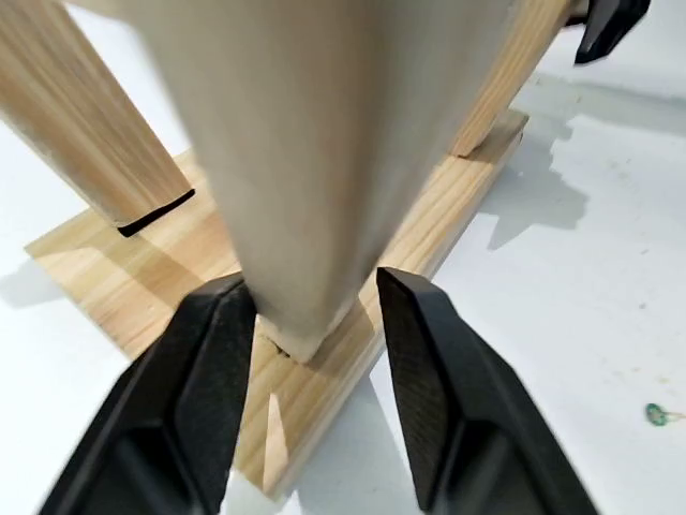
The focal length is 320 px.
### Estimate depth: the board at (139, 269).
15.2 cm.

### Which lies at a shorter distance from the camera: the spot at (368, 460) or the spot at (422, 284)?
The spot at (422, 284).

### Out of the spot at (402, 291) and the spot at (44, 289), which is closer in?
The spot at (402, 291).

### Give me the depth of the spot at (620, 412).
13.6 cm.

